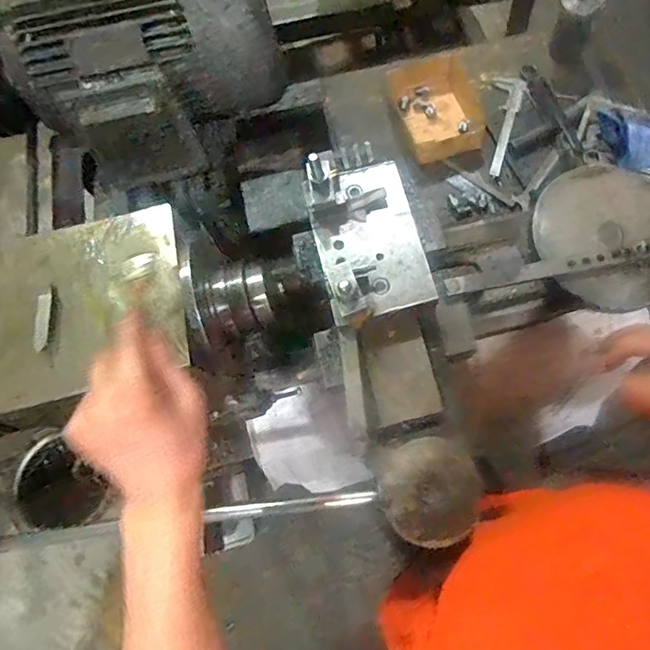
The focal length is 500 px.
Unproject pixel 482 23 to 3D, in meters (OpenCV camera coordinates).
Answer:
(0.459, -0.873, 1.331)

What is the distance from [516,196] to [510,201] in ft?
0.042

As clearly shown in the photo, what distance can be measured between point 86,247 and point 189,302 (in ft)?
0.366

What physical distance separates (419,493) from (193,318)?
0.892 feet

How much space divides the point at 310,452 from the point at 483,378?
10.32 inches

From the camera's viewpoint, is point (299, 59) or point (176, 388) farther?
point (299, 59)

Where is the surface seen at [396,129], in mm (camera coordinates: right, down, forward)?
(121, -322, 790)

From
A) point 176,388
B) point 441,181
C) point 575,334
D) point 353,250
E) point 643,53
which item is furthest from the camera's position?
point 643,53

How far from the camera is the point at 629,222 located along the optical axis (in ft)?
1.864

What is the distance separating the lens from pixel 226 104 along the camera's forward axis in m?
0.635

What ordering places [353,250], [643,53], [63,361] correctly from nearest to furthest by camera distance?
[63,361] < [353,250] < [643,53]

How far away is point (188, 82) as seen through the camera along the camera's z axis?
1.975 feet

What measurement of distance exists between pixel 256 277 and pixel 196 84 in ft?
0.939

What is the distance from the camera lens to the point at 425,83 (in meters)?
0.789

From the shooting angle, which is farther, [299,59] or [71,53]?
[299,59]

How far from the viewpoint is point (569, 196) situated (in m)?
0.577

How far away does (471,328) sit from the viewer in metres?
0.566

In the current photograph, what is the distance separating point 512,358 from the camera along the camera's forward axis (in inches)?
25.63

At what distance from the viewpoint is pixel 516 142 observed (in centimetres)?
75.3

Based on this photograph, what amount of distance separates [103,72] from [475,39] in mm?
1157

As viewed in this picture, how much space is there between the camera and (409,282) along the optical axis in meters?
0.519

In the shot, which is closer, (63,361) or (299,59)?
(63,361)

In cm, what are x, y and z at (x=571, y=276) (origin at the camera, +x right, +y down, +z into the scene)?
(29.3, -5.6, 55.1)
